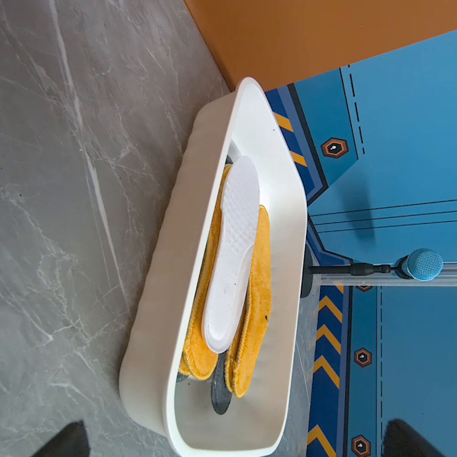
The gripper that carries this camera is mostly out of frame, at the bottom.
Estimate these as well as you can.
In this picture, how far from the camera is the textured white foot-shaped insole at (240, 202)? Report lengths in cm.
approx. 35.1cm

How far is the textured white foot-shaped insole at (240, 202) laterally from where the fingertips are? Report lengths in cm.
0.2cm right

